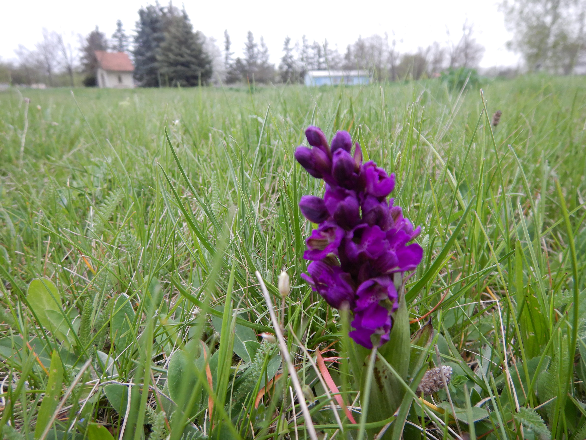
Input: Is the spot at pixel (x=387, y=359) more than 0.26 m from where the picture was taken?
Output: No
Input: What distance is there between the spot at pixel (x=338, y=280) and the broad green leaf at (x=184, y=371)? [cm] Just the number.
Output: 7.3
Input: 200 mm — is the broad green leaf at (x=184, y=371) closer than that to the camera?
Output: Yes
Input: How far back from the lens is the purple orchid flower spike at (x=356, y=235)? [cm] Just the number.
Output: 13.5
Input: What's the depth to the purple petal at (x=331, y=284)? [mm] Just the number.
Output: 136
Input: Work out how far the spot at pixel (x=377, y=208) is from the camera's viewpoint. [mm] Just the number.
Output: 131
